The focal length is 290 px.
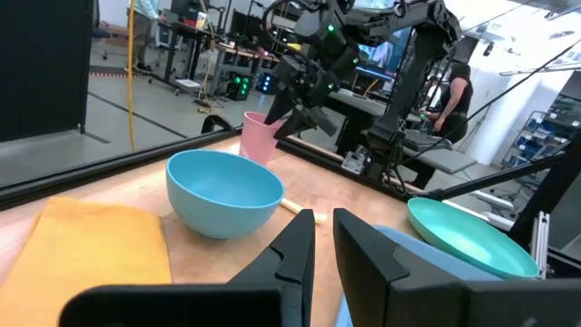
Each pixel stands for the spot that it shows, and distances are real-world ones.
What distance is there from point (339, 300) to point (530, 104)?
5350 millimetres

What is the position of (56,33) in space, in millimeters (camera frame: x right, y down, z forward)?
(-1530, -865, 1885)

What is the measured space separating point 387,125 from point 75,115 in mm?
2479

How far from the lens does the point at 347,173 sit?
0.77 meters

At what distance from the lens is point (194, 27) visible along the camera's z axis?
3805mm

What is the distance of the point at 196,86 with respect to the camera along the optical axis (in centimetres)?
408.9

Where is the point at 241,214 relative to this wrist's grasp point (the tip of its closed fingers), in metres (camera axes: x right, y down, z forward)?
(-0.067, 0.035, 0.222)

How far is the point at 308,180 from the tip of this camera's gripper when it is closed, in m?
0.57

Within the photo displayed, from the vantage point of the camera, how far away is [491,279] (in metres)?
0.47

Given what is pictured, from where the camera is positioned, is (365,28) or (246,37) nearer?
(365,28)

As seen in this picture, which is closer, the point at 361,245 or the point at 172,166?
the point at 361,245

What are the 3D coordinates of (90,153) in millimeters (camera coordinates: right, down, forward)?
(-1445, -91, 2079)

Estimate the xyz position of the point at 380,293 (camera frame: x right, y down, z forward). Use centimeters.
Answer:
(1.9, 2.7, 6.3)

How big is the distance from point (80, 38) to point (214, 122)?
1.96 m

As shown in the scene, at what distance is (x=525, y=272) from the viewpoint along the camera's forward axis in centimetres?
53.8

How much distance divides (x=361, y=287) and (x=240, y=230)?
29.0 cm

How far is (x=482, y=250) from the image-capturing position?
0.61m

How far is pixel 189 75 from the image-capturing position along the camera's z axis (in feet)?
13.90

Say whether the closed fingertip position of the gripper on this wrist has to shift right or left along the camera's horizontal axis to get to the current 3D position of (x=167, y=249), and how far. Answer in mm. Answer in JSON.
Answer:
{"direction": "left", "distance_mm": 155}

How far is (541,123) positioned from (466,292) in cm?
554.0

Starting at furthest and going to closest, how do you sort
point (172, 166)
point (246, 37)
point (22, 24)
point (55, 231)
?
point (246, 37)
point (22, 24)
point (172, 166)
point (55, 231)

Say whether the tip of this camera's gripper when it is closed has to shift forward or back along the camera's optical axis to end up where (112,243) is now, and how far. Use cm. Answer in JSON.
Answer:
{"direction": "forward", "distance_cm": 19.9}

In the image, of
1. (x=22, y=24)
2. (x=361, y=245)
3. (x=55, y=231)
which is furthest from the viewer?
(x=22, y=24)

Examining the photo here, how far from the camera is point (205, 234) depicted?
35.4cm

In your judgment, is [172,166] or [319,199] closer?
[172,166]

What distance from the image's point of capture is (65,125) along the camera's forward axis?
2.20 m

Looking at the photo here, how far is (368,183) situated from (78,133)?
8.035ft
